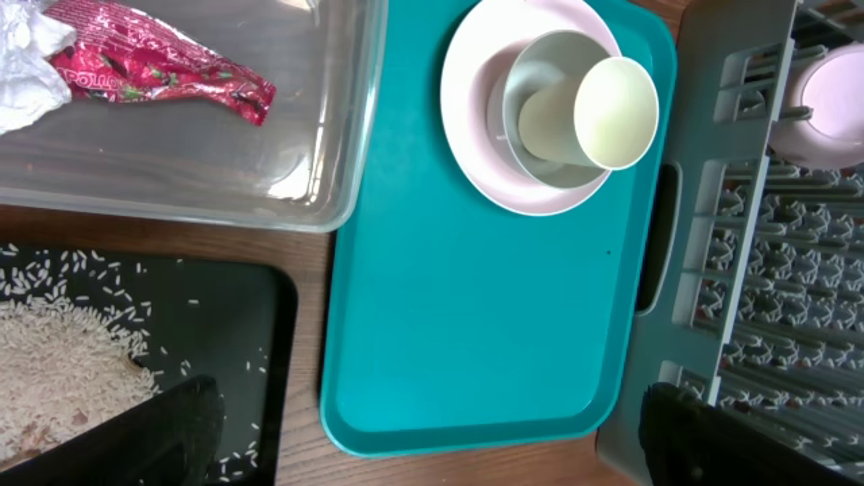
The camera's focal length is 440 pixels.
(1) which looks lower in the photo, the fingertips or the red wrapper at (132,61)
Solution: The fingertips are lower in the photo.
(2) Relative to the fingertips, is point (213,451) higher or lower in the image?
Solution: In the image, point (213,451) appears lower than the fingertips.
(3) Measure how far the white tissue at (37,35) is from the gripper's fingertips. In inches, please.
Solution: 10.3 in away.
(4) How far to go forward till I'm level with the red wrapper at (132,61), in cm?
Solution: 19.6 cm forward.
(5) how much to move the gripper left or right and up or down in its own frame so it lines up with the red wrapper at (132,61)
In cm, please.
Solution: Move 17.0 cm to the left and 5.7 cm up.
